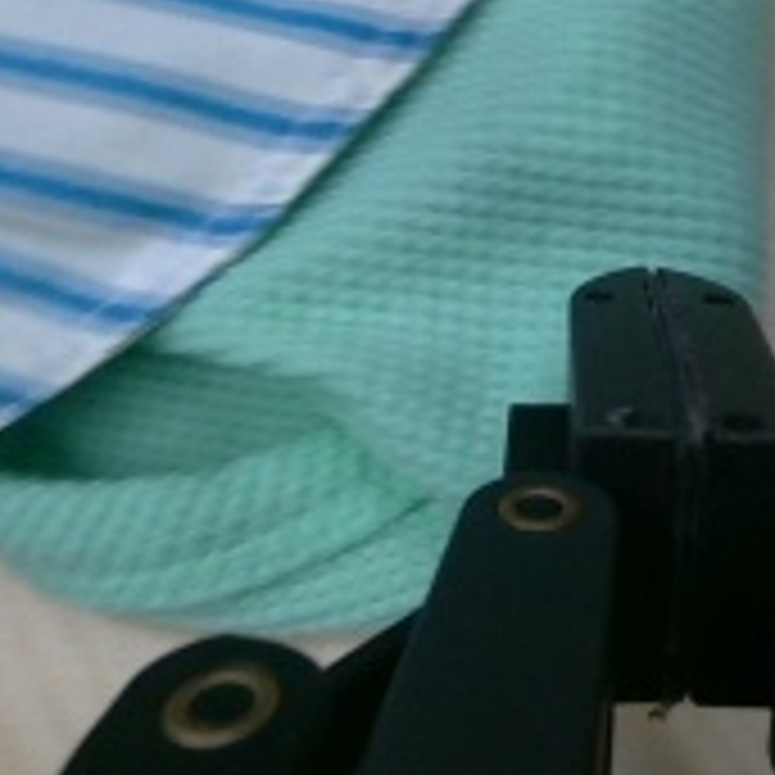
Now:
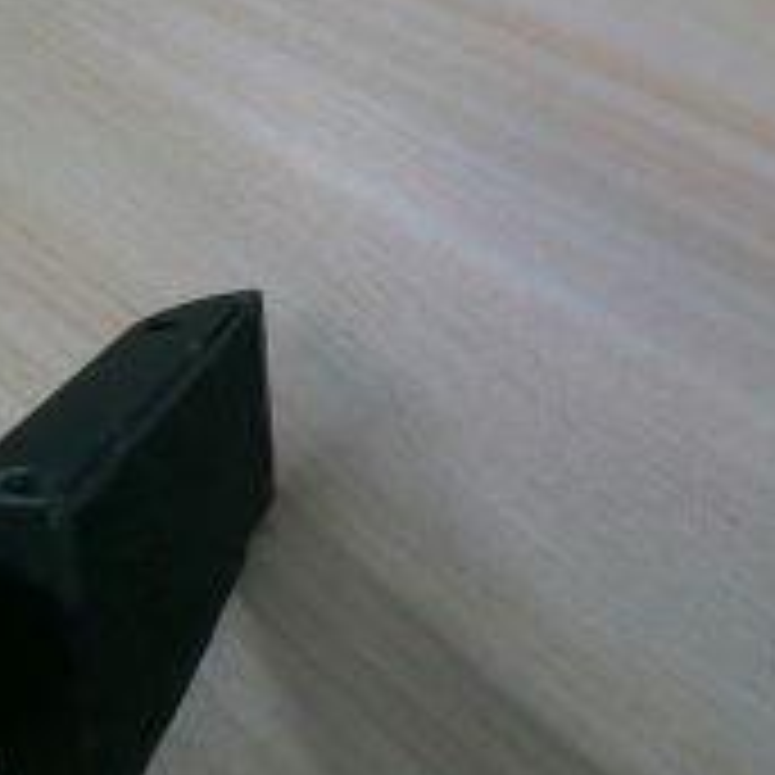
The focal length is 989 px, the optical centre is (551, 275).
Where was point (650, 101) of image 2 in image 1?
out of view
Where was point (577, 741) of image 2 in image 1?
out of view
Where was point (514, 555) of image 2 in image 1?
out of view
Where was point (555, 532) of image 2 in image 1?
out of view
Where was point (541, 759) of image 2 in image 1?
out of view
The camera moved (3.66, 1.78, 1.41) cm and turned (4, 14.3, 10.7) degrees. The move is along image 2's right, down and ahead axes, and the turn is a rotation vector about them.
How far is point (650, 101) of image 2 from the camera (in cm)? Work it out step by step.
Match in image 1: out of view, so can't triangulate
Estimated depth ≈ 12.9 cm
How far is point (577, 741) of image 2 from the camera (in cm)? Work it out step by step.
Match in image 1: out of view, so can't triangulate
Estimated depth ≈ 9.2 cm
